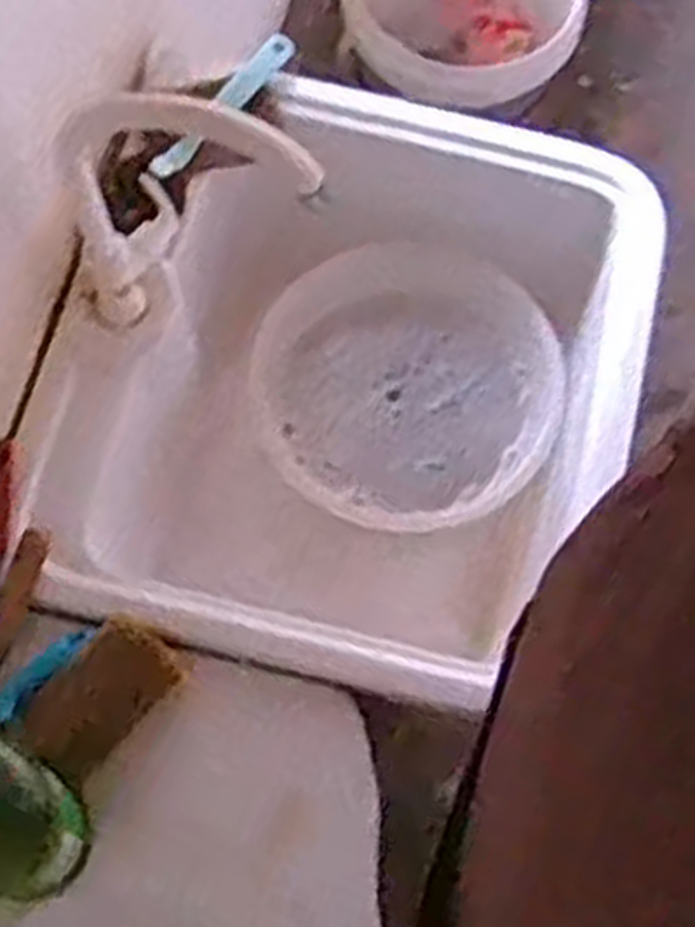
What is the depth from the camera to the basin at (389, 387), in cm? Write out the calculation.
Edges: (248, 387), (566, 387)
Real span across the line of sight ≈ 29.0 cm
Span in pixels = 566 − 248 = 318 px
Focal length ≈ 1290 px
Distance = focal length × real span ÷ span in pixels = 1290 × 29.0 ÷ 318 = 117.6 cm
